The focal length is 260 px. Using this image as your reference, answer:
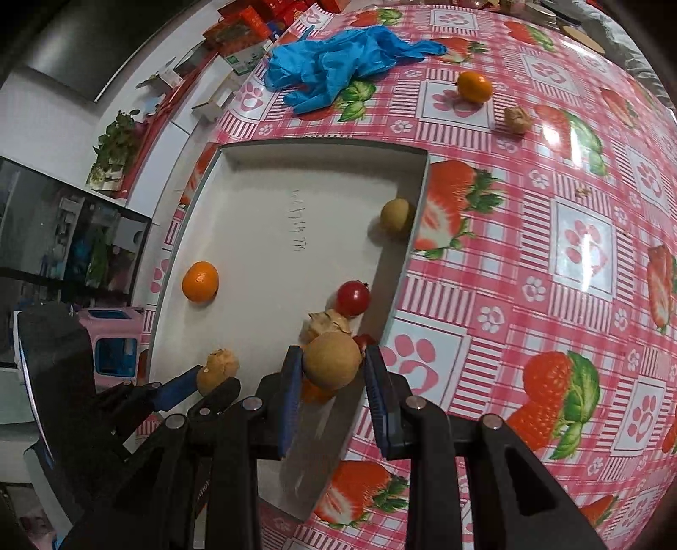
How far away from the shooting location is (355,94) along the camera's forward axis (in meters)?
0.221

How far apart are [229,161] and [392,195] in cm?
17.9

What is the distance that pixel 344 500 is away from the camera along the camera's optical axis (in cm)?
16.2

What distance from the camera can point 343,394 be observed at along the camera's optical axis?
176 mm

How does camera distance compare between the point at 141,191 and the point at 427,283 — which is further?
the point at 141,191

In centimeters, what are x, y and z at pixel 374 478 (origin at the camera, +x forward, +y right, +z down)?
(15.8, 3.2, 14.4)

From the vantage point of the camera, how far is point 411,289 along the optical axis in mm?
175

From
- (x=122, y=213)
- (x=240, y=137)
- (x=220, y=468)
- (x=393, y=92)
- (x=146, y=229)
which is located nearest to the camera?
(x=220, y=468)

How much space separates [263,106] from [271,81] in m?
0.042

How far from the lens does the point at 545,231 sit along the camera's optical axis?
0.468 ft

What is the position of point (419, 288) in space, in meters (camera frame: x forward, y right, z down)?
(0.173, 0.060, 0.000)

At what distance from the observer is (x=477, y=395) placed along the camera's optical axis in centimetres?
14.6

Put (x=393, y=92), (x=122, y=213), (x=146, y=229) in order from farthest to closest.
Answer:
1. (x=146, y=229)
2. (x=122, y=213)
3. (x=393, y=92)

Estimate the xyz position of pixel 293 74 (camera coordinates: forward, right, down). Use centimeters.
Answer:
(23.7, -4.8, -26.4)

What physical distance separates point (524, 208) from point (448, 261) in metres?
0.079

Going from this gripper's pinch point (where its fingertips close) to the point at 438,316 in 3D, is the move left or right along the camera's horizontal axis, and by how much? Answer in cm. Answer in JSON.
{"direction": "right", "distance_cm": 7.1}

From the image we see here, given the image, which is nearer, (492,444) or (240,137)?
(492,444)

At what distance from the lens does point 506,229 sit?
0.155 meters

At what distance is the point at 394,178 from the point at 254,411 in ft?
0.608

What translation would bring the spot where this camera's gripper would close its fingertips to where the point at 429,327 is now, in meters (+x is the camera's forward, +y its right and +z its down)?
(0.037, 0.064, -0.011)

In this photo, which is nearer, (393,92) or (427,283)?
(427,283)

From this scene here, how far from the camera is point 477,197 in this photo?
16.6 centimetres

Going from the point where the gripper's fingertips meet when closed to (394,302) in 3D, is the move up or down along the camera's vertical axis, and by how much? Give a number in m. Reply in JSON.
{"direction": "up", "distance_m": 0.029}

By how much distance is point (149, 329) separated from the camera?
0.734 feet

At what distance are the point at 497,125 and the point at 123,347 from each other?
1541mm

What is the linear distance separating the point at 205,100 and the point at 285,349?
1.544 meters

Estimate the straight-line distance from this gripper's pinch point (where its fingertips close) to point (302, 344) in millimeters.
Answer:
67
